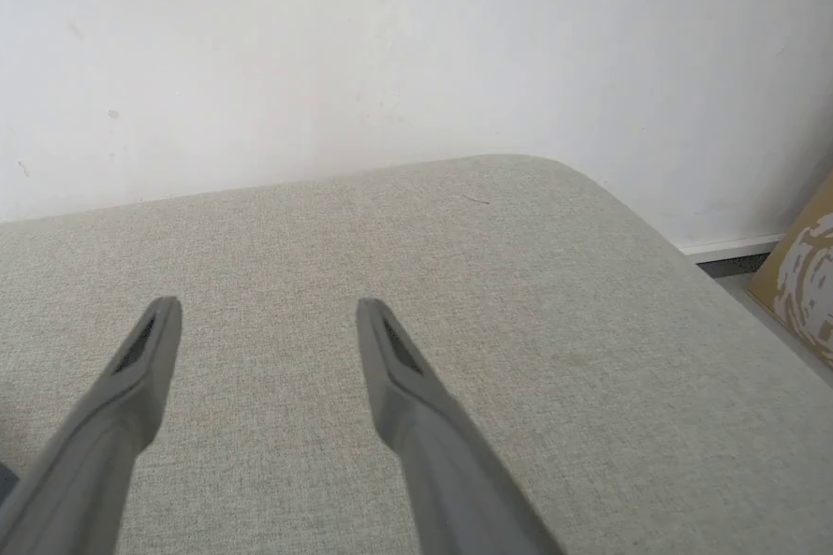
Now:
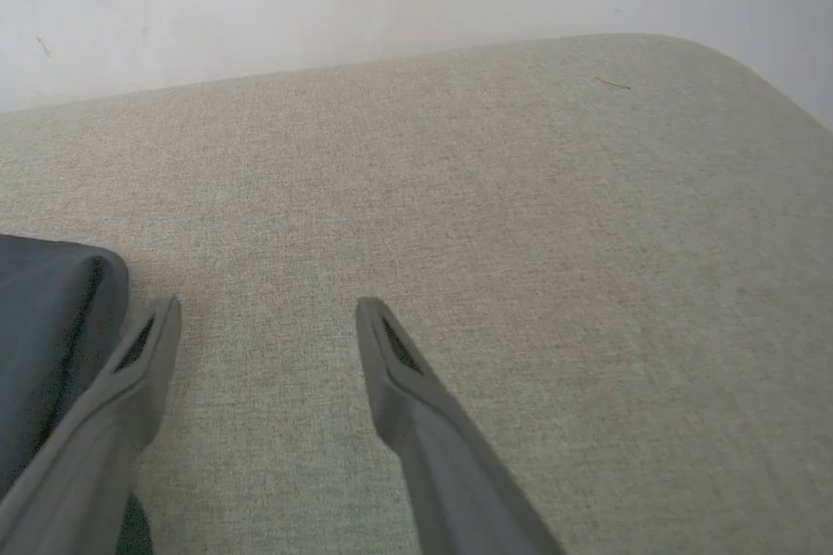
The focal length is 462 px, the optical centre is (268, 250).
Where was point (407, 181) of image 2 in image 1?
[315, 282]
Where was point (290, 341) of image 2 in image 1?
[219, 412]
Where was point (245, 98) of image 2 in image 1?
[194, 215]
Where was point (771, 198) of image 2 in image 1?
[585, 286]
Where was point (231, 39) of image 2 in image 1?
[186, 161]
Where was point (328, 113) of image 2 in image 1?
[258, 228]
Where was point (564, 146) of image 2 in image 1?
[434, 251]
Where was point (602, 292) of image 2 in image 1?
[451, 363]
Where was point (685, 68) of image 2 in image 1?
[534, 185]
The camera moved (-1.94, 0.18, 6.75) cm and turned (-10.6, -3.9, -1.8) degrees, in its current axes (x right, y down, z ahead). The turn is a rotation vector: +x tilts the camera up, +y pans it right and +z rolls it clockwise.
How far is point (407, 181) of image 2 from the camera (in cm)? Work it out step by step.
Match in image 1: (315, 282)
Lens distortion: small
With the camera's turn undone = (315, 282) rotated by (10.6, 3.9, 1.8) degrees = (348, 198)
Shift in x = 348 - 407 = -59 px
Pixels from centre = 348 - 268 = 80 px
Depth = (focal length * move right - pixels from centre * move ahead) / shift = (462 * (-1.94) - 80 * 6.75) / (-59) = (-896.28 - 540) / (-59) = -1436.28 / (-59) = 24.3 cm
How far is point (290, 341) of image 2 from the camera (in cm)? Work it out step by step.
Match in image 1: (219, 412)
Lens distortion: small
With the camera's turn undone = (219, 412) rotated by (10.6, 3.9, 1.8) degrees = (249, 319)
Shift in x = 249 - 290 = -41 px
Pixels from centre = 249 - 268 = -19 px
Depth = (focal length * move right - pixels from centre * move ahead) / shift = (462 * (-1.94) - (-19) * 6.75) / (-41) = (-896.28 - (-128.25)) / (-41) = -768.03 / (-41) = 18.7 cm
